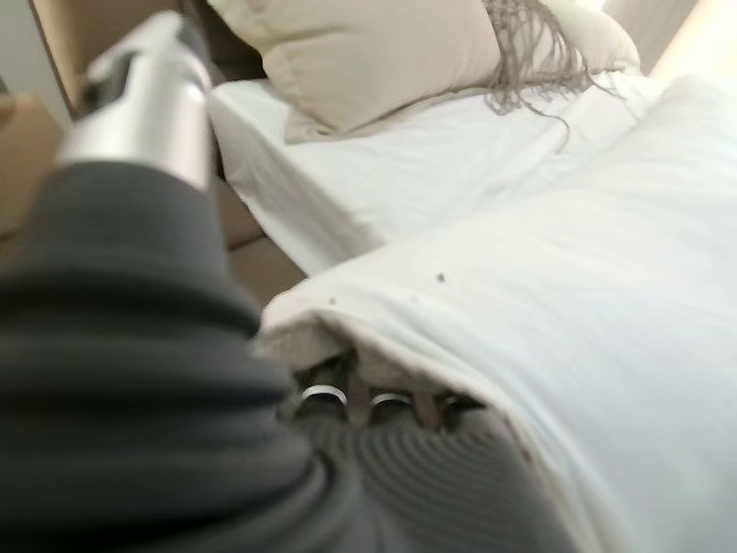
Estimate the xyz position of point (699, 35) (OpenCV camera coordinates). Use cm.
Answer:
(216.8, -133.6, 228.0)

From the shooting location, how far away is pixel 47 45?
605mm

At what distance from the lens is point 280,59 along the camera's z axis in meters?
0.643

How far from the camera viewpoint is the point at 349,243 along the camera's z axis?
0.521 meters

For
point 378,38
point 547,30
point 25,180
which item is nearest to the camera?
point 25,180

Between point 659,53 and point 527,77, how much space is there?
7.777 feet

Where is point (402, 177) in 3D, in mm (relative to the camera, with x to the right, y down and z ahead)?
(88, -117, 559)

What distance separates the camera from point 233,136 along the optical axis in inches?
26.16

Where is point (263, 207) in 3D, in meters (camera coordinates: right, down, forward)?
(-0.150, -0.083, 0.656)

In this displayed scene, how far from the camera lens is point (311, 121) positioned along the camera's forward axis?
2.025ft

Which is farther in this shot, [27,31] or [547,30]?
[547,30]

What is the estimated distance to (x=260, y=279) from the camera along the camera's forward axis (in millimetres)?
583

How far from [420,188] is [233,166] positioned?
1.206 feet

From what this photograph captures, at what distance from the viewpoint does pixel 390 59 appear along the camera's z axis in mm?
667

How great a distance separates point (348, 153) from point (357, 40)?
0.686 feet

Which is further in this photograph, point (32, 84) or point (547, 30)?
point (547, 30)

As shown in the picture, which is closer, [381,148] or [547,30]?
[381,148]

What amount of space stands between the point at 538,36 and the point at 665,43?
2.291 metres

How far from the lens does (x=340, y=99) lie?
0.618 metres

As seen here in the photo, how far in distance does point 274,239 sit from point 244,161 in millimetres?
157

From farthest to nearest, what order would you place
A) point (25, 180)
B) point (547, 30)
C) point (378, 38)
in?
point (547, 30) > point (378, 38) > point (25, 180)

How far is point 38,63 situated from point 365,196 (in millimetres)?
607

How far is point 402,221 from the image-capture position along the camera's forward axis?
19.23 inches
